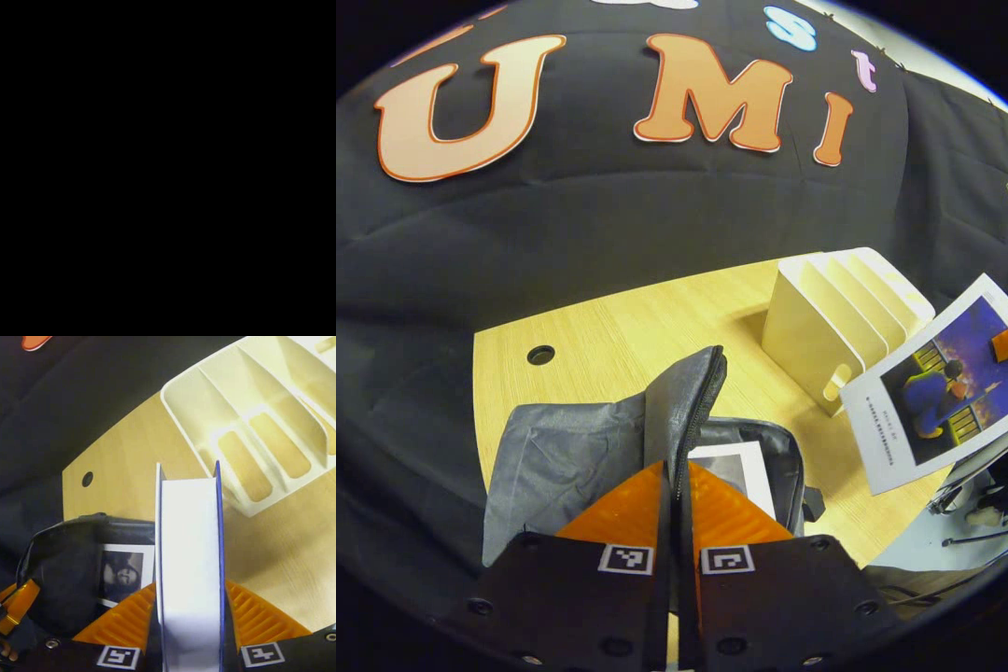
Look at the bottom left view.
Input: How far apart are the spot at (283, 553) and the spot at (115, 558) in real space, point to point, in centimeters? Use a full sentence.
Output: A string stretched from the spot at (283, 553) to the spot at (115, 558) would measure 33.0 cm.
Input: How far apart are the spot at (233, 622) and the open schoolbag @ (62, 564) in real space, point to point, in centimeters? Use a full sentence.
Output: A string stretched from the spot at (233, 622) to the open schoolbag @ (62, 564) would measure 40.5 cm.
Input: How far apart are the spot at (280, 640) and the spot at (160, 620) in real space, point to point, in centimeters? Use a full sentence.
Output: A string stretched from the spot at (280, 640) to the spot at (160, 620) would measure 5.6 cm.
